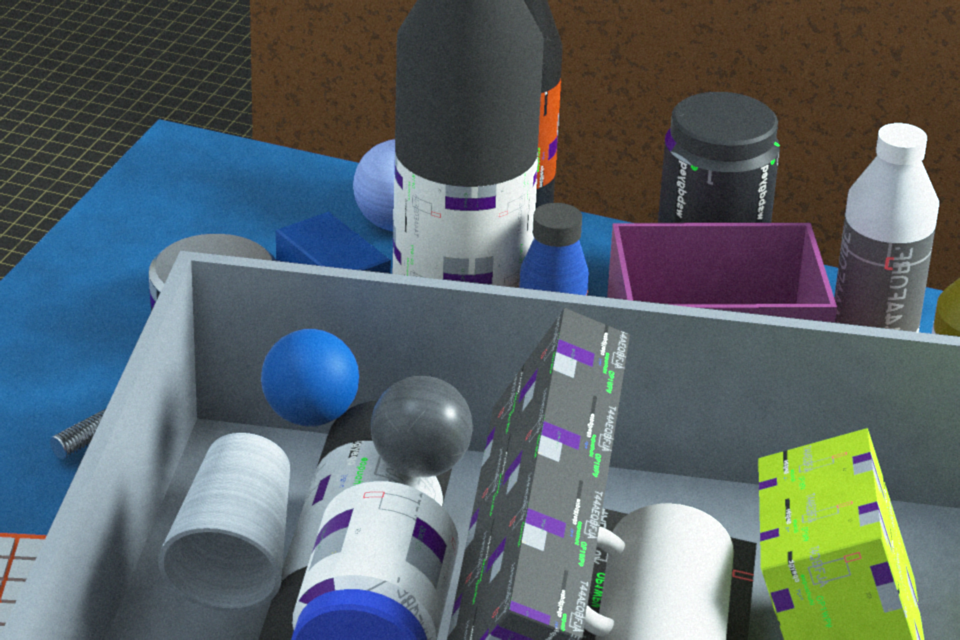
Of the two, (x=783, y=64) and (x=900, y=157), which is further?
(x=783, y=64)

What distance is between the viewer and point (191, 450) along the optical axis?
154.3cm

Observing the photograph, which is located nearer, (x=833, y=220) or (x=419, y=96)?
(x=419, y=96)

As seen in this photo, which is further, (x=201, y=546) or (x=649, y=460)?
(x=649, y=460)

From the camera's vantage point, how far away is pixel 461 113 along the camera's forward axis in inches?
58.66

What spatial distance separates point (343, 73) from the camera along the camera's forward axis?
2.04 m

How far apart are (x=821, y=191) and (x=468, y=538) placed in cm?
72.3

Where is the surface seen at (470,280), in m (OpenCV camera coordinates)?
(-0.006, -0.024, 1.556)

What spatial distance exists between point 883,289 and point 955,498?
0.545ft

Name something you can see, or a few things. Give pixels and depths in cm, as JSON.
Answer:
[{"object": "ball", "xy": [421, 426], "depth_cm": 137.7}]

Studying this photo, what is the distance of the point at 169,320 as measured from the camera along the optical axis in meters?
1.47

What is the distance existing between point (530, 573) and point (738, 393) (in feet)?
1.12

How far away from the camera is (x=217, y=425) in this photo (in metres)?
1.56

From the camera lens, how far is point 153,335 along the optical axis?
1438 mm

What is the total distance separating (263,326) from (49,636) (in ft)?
1.00

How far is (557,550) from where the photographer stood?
1.21 meters

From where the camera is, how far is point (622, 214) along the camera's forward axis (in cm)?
201.6

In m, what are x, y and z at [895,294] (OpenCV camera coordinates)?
(0.267, -0.016, 1.623)
